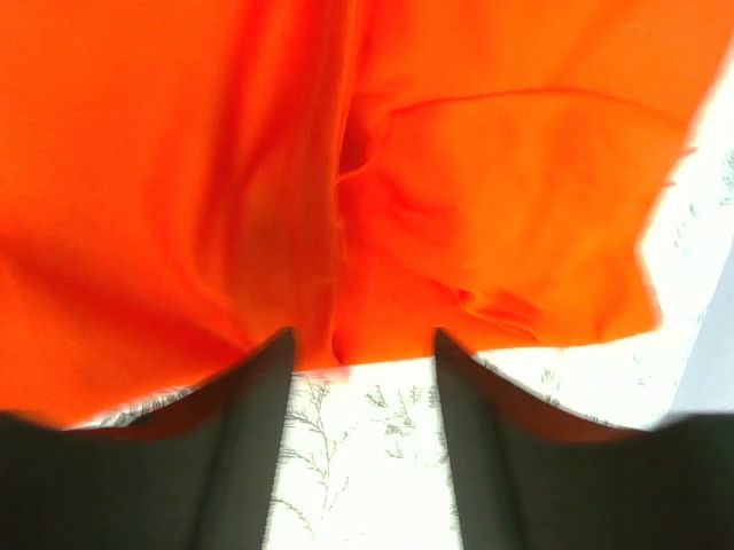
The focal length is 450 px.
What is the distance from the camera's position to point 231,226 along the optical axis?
179 mm

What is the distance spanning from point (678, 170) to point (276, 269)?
0.831ft

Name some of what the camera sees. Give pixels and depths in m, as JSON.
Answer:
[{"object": "orange-red t-shirt", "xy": [516, 206], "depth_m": 0.218}]

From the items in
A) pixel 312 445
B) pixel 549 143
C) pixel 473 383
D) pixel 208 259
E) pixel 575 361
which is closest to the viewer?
pixel 473 383

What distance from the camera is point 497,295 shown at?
238 millimetres

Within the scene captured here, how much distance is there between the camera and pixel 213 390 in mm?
92

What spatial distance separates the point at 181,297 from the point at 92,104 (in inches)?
3.05

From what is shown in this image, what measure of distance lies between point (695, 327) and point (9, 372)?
41.8cm

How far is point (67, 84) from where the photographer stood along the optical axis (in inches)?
5.73

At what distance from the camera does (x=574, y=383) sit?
0.990 ft

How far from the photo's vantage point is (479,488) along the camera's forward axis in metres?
0.085

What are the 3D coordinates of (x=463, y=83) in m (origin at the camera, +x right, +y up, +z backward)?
(0.040, 0.083, -0.188)

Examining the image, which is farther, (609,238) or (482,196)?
(609,238)

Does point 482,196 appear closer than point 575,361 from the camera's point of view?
Yes

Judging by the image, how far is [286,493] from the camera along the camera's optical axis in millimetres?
240

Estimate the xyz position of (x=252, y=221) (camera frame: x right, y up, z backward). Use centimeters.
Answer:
(-4.6, 2.3, -18.1)

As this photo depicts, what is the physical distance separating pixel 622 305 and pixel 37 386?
29.7 cm

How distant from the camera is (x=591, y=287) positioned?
0.257m
